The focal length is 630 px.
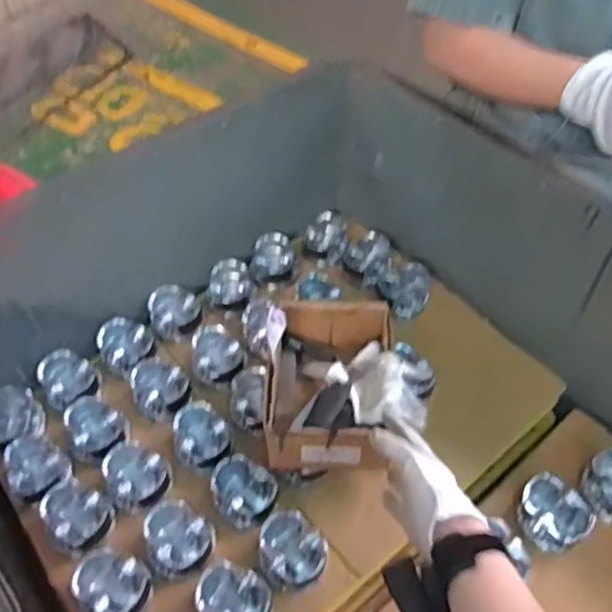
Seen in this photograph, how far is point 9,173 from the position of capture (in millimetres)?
1452

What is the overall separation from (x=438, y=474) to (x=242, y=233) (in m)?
0.57

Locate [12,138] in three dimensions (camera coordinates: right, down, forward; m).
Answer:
(-0.863, -0.493, 1.838)

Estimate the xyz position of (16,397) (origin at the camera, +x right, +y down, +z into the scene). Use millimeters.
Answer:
(-401, 126, 865)

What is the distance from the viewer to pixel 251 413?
836mm

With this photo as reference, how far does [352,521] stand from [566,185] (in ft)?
1.58

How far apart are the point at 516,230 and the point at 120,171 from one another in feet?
1.76

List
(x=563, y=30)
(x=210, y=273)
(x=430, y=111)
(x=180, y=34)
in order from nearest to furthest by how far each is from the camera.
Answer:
(x=563, y=30)
(x=430, y=111)
(x=210, y=273)
(x=180, y=34)

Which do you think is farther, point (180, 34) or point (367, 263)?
point (180, 34)

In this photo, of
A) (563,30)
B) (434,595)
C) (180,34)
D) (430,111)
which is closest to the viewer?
(434,595)

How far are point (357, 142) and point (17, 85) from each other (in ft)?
5.03

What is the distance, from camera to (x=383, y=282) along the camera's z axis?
3.261 ft

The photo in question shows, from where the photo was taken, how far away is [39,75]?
82.03 inches

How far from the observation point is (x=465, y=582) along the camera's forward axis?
475mm

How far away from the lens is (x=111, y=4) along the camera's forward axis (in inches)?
86.53

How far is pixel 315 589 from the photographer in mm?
735

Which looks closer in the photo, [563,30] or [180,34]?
[563,30]

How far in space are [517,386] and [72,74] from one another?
1674 mm

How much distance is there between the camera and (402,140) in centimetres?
91.6

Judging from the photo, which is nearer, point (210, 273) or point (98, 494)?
point (98, 494)

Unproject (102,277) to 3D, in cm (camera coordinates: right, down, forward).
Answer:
(-27.7, -3.8, 85.4)

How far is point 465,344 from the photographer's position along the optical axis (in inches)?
41.31

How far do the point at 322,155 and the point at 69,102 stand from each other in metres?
1.20
